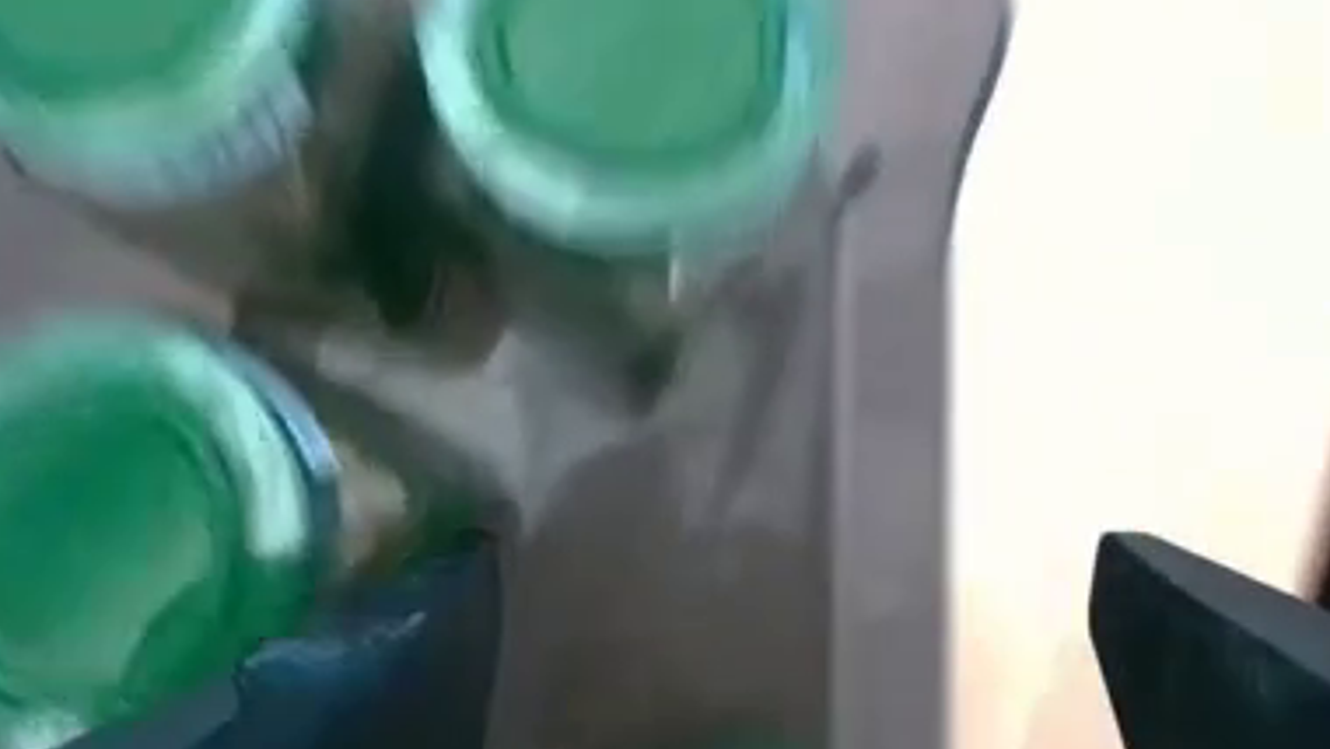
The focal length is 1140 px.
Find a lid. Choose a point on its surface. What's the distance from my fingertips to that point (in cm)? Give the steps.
Where the fingertips would meet: at (766, 582), depth ≈ 11.0 cm
Lid: at (631, 50), depth ≈ 11.6 cm
Forward = object depth - fingertip depth = 11.6 - 11.0 = 0.6 cm
Right of the fingertips ≈ -1.3 cm
Down from the fingertips ≈ -5.3 cm
Distance = √(forward² + right² + down²) = √(0.6² + (-1.3)² + (-5.3)²) = 5.5 cm
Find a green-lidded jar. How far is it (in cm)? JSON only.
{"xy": [134, 505], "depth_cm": 10.8}
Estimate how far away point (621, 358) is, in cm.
22.8
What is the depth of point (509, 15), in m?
0.116
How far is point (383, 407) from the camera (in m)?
0.227
